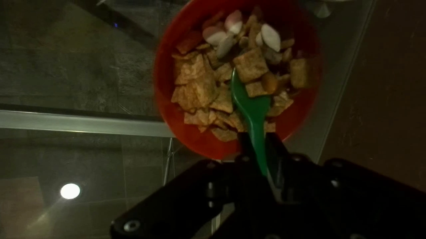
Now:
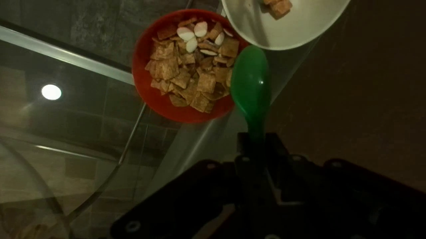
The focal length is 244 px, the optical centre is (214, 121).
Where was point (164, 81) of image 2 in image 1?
[201, 110]
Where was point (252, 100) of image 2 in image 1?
moved
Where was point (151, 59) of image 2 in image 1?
[177, 85]
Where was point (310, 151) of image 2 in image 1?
[414, 150]
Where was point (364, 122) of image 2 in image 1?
out of view
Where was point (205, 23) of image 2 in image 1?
[238, 12]
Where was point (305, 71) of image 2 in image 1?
[357, 56]
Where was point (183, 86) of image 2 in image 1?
[229, 109]
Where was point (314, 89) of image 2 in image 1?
[380, 72]
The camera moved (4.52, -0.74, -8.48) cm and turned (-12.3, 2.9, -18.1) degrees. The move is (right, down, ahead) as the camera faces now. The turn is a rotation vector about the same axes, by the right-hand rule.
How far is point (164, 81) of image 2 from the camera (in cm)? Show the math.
Match in image 1: (201, 110)
Lens distortion: small
With the camera's turn undone = (201, 110) rotated by (12.3, -2.9, 18.1) degrees = (201, 51)
Disparity in x = 201 - 164 = 37 px
Pixels from centre = 201 - 214 = -13 px
Depth = (focal length · move right - pixels from centre · move ahead) / disparity = (244 · 4.52 - (-13) · (-8.48)) / 37 = (1102.88 - 110.24) / 37 = 992.64 / 37 = 26.8 cm
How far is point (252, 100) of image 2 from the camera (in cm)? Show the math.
Match in image 1: it moved, so can't triangulate
Depth ≈ 16.1 cm
